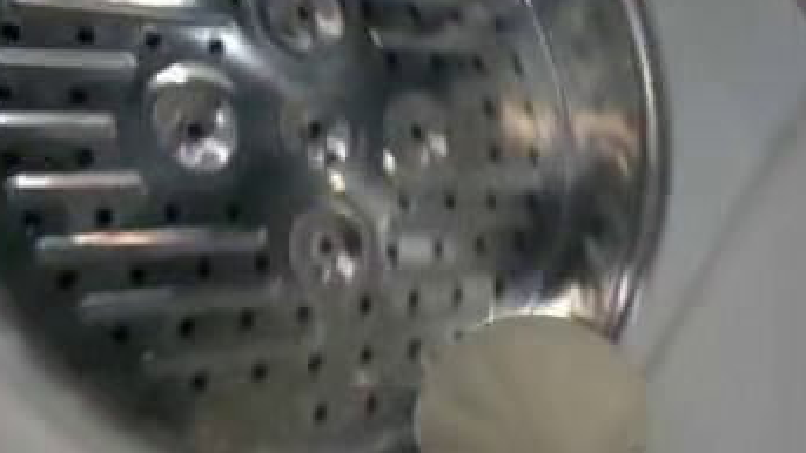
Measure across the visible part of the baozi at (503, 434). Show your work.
Real size ≈ 6.9 cm
Endpoints: (417, 434), (647, 434)
Apparent size = 647 − 417 = 230 px
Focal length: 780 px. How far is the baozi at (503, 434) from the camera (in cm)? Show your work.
Distance from the camera = focal length × real size ÷ apparent size = 780 × 6.9 ÷ 230 = 23.4 cm
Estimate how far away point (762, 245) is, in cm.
67.5
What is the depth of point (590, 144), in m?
0.398
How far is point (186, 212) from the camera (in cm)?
31.8
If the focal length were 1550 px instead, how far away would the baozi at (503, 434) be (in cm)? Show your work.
Distance from the camera = focal length × real size ÷ apparent size = 1550 × 6.9 ÷ 230 = 46.5 cm
